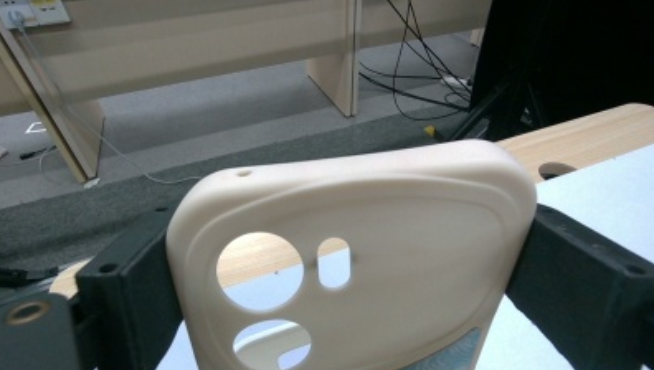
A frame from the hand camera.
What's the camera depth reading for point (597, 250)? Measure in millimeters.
~71 mm
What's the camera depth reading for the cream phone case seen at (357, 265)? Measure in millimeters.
~79 mm
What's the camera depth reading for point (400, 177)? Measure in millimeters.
~72 mm
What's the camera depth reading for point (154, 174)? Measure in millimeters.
~1482 mm
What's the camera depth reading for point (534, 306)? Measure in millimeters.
~85 mm
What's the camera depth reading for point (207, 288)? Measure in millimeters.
~76 mm
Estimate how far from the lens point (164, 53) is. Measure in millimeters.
~1318 mm
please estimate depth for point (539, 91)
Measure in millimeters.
~1322 mm
